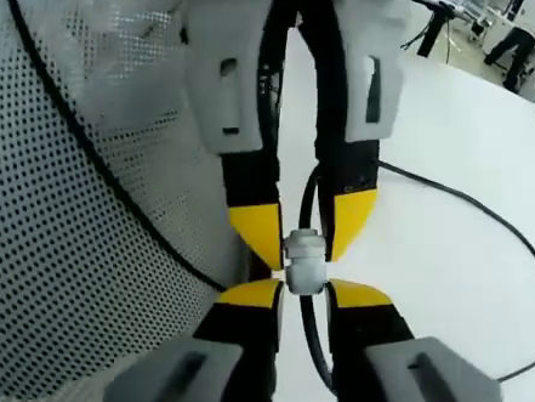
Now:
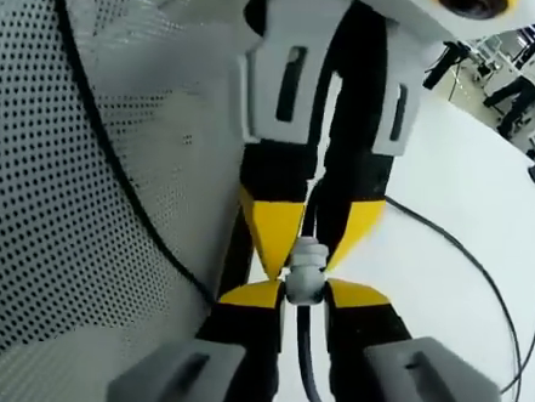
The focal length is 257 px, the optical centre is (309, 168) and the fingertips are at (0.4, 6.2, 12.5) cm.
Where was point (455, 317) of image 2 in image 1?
[491, 281]
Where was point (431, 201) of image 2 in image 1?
[446, 167]
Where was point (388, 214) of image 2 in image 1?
[404, 188]
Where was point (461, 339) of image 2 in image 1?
[500, 303]
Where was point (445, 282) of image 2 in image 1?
[475, 247]
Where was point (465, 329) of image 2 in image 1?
[503, 292]
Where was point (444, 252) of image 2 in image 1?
[468, 216]
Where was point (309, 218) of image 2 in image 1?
[306, 210]
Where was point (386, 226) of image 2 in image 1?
[402, 201]
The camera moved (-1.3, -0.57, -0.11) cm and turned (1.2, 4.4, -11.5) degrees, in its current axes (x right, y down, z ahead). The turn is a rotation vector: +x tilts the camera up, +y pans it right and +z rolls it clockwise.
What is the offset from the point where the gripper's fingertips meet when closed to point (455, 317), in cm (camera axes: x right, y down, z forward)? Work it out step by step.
Match in image 1: (491, 281)
Lens distortion: too large to triangulate
Depth by eye ≈ 23.6 cm
Right of the camera ≈ 17.8 cm
Down from the camera ≈ 18.1 cm
Offset = (right, down, depth) − fingertips = (17.8, 18.1, 23.6) − (0.4, 6.2, 12.5) = (17.4, 11.9, 11.1) cm
If I closed now, would that point be between the fingertips? no
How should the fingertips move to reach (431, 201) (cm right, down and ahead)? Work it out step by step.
Match in image 1: (446, 167)
Lens distortion: too large to triangulate
Depth by eye ≈ 32.6 cm
Right of the camera ≈ 16.9 cm
Down from the camera ≈ 4.4 cm
Offset = (right, down, depth) − fingertips = (16.9, 4.4, 32.6) − (0.4, 6.2, 12.5) = (16.5, -1.8, 20.1) cm
If I closed now, would that point be between the fingertips? no
